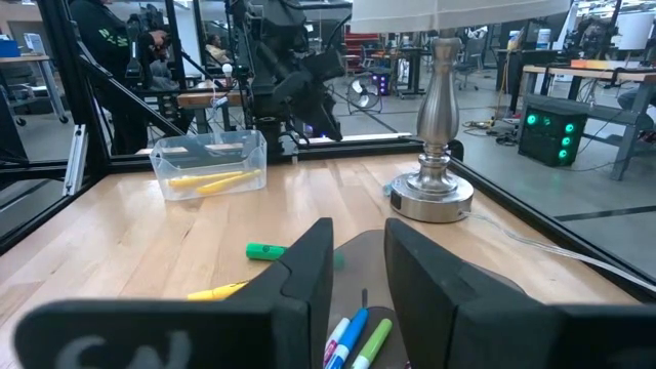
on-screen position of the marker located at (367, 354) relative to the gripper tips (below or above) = below
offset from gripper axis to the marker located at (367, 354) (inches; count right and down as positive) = (0.9, 6.6)
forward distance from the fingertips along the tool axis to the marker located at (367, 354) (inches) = 4.3
